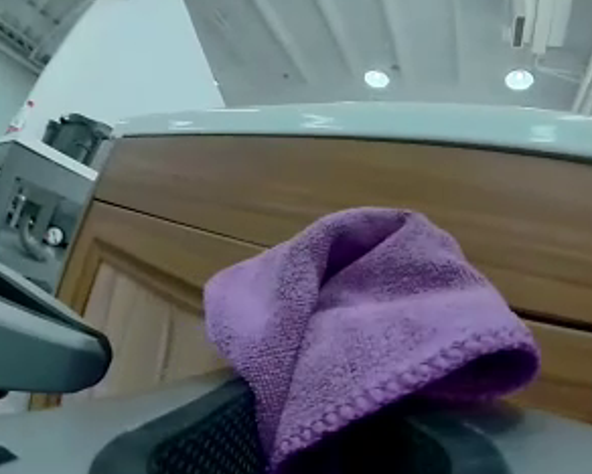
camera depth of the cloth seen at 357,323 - 0.3ft.
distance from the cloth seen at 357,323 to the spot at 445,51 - 21.6ft.
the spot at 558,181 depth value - 0.4ft.
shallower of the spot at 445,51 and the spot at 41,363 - The spot at 41,363.
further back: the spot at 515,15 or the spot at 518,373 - The spot at 515,15.
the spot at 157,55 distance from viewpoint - 10.9ft.
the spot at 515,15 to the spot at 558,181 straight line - 19.0ft.
